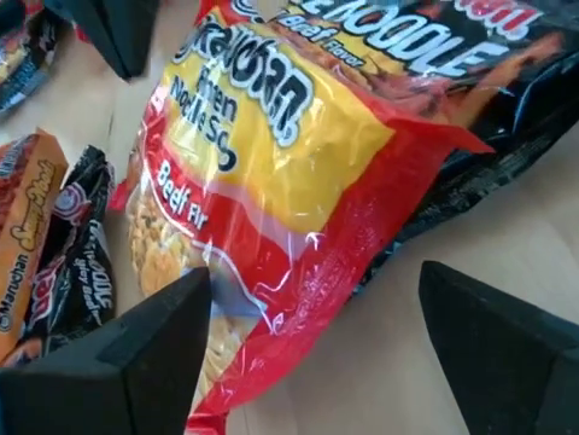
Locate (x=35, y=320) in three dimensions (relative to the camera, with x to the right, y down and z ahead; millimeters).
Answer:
(-111, 45, 165)

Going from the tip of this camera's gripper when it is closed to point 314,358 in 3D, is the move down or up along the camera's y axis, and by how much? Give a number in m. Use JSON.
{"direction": "down", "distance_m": 0.029}

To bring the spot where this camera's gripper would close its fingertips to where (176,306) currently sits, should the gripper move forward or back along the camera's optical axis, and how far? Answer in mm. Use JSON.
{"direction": "back", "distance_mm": 34}

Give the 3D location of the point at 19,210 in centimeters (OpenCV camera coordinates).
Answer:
(-12.8, -0.3, 18.0)

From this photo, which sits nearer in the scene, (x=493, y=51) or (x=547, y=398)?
(x=547, y=398)

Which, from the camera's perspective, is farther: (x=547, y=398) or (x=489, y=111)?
(x=489, y=111)

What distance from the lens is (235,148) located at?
4.34 inches

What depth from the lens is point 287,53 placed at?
104 mm

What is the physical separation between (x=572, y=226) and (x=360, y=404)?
0.080 m

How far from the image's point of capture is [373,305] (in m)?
0.130

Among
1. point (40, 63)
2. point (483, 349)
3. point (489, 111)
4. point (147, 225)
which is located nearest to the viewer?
point (483, 349)

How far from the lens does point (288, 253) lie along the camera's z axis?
0.094m

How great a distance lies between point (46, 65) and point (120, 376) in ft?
1.519

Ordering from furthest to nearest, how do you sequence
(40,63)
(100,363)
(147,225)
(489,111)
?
(40,63), (147,225), (489,111), (100,363)

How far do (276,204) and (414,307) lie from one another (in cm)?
5.9

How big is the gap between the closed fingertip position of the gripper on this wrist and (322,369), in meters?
0.037

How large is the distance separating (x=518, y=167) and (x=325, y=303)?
7.1 centimetres

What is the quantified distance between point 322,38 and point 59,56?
399mm

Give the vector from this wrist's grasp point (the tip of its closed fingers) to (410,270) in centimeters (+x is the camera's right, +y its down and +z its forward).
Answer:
(3.3, -0.1, 2.0)

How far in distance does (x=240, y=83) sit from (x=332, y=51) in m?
0.045

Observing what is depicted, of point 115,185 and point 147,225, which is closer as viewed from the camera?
point 147,225

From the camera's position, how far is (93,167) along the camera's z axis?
22.4 centimetres

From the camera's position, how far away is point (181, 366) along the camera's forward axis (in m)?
0.075

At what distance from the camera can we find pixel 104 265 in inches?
7.76

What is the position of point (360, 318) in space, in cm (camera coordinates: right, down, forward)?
(2.3, 3.3, 13.0)

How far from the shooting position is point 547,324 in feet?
0.231

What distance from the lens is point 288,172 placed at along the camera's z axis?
0.093m
